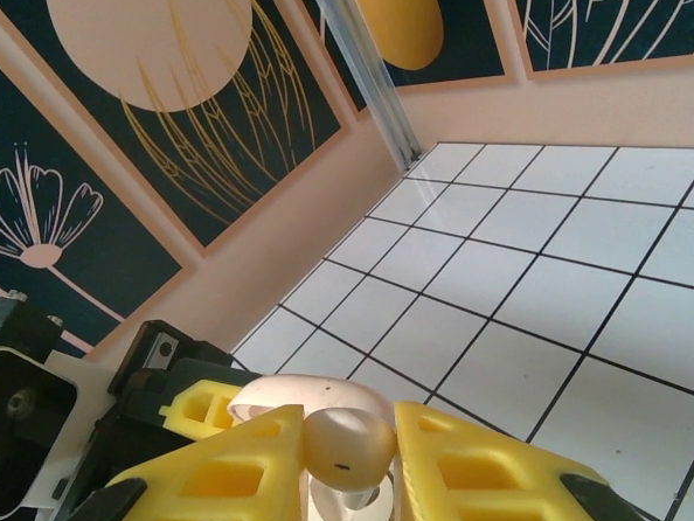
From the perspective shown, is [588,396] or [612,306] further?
[612,306]

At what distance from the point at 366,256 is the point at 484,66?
0.312 m

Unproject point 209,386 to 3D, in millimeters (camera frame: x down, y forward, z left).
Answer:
(45, 163, 49)

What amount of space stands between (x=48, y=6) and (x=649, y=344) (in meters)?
0.705

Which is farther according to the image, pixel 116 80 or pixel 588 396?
pixel 116 80

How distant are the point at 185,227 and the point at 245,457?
0.633 metres

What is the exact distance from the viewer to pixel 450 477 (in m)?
0.071

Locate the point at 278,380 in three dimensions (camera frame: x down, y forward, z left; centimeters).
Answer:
(3.5, 13.6, 2.0)

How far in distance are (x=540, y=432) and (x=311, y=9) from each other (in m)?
0.659

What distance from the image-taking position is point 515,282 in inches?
19.94

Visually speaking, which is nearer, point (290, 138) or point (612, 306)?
point (612, 306)

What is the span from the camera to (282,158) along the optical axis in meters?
0.731

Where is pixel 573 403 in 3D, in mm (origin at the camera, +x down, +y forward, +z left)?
(118, 383, -187)

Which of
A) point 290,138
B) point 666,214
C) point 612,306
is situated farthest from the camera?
point 290,138

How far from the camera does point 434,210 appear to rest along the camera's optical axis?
0.676 m

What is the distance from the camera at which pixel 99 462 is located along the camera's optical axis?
159 millimetres

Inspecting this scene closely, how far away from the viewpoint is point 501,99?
66.1cm

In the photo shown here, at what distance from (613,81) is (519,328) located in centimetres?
31.7

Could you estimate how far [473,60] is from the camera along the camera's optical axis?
0.647m

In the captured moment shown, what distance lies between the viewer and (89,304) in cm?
60.1

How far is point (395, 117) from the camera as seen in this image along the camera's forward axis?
32.46 inches

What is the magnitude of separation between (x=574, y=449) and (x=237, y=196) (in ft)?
1.774

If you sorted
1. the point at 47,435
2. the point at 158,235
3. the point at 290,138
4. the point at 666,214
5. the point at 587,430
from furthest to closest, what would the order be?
the point at 290,138 > the point at 158,235 > the point at 666,214 > the point at 587,430 > the point at 47,435
